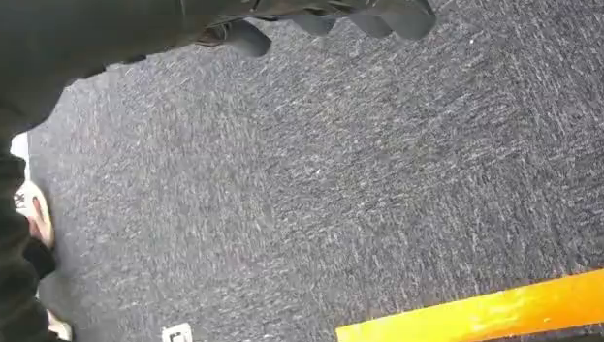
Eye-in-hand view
Query: please estimate depth for point (536, 63)
(Unit: inches)
Result: Close to 21.0 inches.
Query: please estimate depth for point (302, 72)
(Unit: inches)
Result: Close to 31.8 inches.
Query: please estimate depth for point (51, 215)
(Unit: inches)
Result: Close to 59.3 inches.
Query: please estimate depth for point (417, 137)
(Unit: inches)
Result: Close to 25.2 inches.
Query: please estimate depth for point (131, 310)
(Unit: inches)
Result: Close to 45.2 inches.
